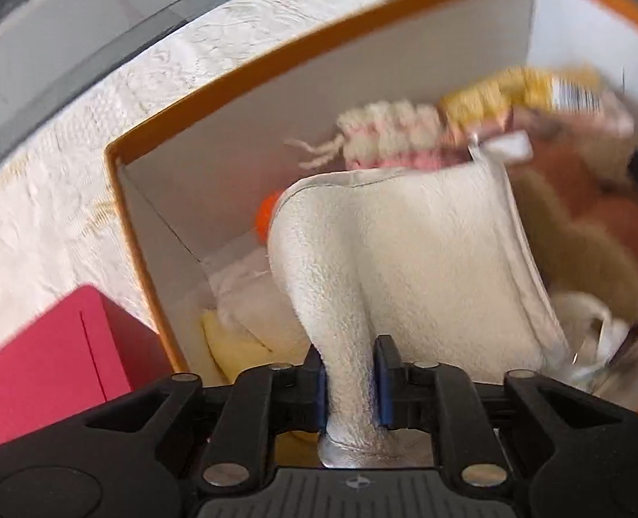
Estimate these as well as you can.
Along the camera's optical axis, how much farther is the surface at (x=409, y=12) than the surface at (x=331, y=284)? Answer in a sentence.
The surface at (x=409, y=12) sits 7.7 centimetres further back.
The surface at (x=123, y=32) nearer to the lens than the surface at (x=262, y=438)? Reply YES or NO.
NO
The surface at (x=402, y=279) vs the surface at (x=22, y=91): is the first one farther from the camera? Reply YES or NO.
NO
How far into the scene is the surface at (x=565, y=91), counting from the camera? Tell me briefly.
Somewhere near 19.1 centimetres.
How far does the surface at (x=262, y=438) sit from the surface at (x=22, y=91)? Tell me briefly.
162.7 centimetres
